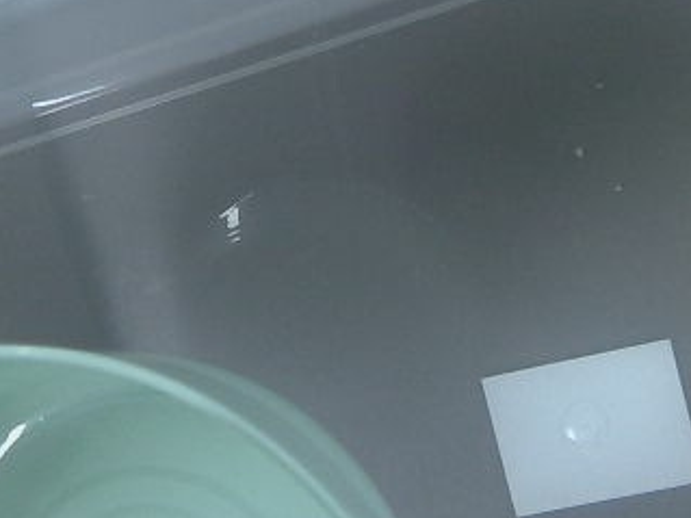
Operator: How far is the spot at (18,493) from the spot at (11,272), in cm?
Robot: 7.0 cm
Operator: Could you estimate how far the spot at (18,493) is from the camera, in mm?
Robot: 204 mm
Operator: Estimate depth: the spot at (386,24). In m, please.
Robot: 0.229 m
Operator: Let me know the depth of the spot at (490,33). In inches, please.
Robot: 8.9 in
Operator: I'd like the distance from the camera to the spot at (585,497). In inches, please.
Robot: 9.6 in
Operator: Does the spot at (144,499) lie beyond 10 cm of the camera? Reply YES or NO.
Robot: YES
